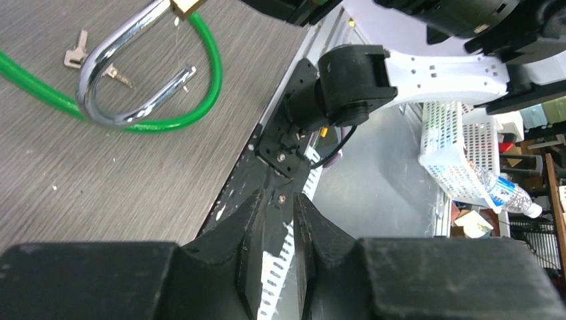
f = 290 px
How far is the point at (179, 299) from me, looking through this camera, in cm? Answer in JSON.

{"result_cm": 4.1}

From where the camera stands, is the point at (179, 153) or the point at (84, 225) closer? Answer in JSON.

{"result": "point at (84, 225)"}

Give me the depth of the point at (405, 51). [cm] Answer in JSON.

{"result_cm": 61.6}

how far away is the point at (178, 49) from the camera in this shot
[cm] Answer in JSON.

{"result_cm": 32.9}

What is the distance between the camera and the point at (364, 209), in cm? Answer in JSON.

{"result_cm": 49.9}

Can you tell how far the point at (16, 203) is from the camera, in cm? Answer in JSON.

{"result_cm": 21.4}

